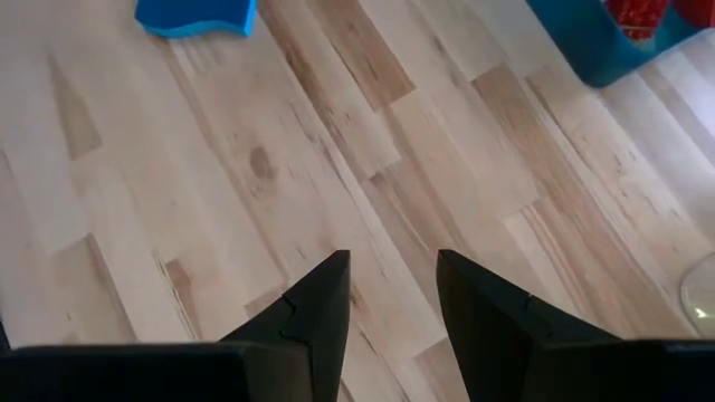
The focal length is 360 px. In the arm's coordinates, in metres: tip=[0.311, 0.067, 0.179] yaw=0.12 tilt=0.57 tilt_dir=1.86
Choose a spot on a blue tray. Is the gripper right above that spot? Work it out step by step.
Blue tray: pixel (601, 54)
Where the gripper would land: (403, 269)
Gap right in the image ≈ 0.158 m
Gap up in the image ≈ 0.165 m
Image right, in the arm's axes = (cos(yaw), sin(yaw)) = (cos(0.12), sin(0.12)) = (0.993, 0.120)
Image up, in the arm's axes = (-sin(yaw), cos(yaw)) = (-0.120, 0.993)
Move = gap right × image right + gap up × image up = 0.158 × (0.993, 0.120) + 0.165 × (-0.120, 0.993) = (0.137, 0.183) m
New position = tip + move = (0.311, 0.067) + (0.137, 0.183) = (0.448, 0.250) m
Distance to move = √(0.137² + 0.183²) = 0.229 m
Lined up (within 0.02 m)? 0.229 ≥ 0.02, so no
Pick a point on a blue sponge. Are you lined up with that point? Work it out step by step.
Blue sponge: pixel (174, 18)
Where the gripper would land: (403, 269)
Gap right in the image ≈ -0.208 m
Gap up in the image ≈ 0.225 m
Image right, in the arm's axes = (cos(yaw), sin(yaw)) = (cos(0.12), sin(0.12)) = (0.993, 0.120)
Image up, in the arm's axes = (-sin(yaw), cos(yaw)) = (-0.120, 0.993)
Move = gap right × image right + gap up × image up = -0.208 × (0.993, 0.120) + 0.225 × (-0.120, 0.993) = (-0.234, 0.198) m
New position = tip + move = (0.311, 0.067) + (-0.234, 0.198) = (0.077, 0.265) m
Distance to move = √((-0.234)² + 0.198²) = 0.307 m
Lined up (within 0.02 m)? 0.307 ≥ 0.02, so no
